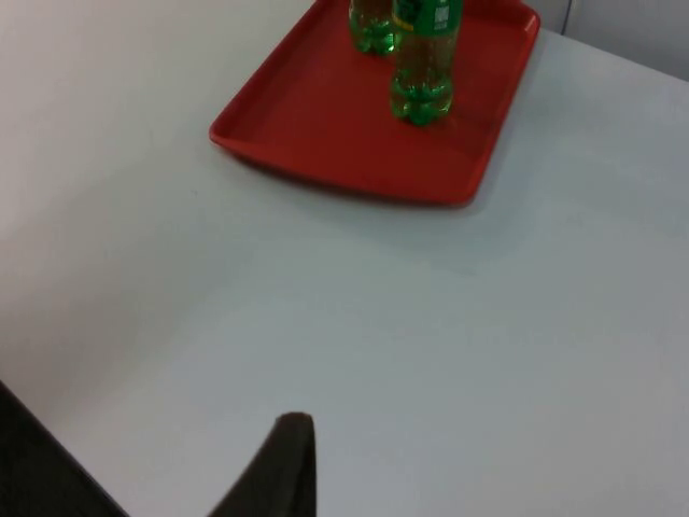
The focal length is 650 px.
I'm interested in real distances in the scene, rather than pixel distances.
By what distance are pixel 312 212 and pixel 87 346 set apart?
0.692 ft

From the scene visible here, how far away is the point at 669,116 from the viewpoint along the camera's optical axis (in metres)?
0.651

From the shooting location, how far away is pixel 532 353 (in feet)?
1.552

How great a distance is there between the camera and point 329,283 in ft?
1.695

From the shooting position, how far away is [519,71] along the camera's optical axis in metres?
0.688

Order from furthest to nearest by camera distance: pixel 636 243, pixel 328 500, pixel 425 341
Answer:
1. pixel 636 243
2. pixel 425 341
3. pixel 328 500

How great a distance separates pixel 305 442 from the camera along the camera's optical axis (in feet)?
0.339

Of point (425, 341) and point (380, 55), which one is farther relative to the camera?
point (380, 55)

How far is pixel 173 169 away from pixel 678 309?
1.444 ft

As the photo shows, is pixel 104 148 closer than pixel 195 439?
No

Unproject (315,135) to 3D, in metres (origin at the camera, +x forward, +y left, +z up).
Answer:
(0.636, 0.027, 0.138)

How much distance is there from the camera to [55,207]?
0.575m

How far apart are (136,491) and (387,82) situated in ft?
1.555

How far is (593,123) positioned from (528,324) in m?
0.265

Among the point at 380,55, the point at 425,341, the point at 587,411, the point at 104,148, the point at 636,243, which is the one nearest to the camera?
the point at 587,411

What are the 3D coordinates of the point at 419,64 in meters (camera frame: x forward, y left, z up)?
(0.595, -0.068, 0.192)

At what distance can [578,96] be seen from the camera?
2.213 ft

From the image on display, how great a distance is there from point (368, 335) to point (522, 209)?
190 millimetres

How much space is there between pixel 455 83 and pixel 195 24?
31.6cm

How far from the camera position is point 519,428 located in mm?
435

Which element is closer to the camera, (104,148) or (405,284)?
(405,284)

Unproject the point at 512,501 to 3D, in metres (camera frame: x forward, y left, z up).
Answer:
(0.404, -0.103, -0.137)

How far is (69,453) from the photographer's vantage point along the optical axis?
0.426 meters
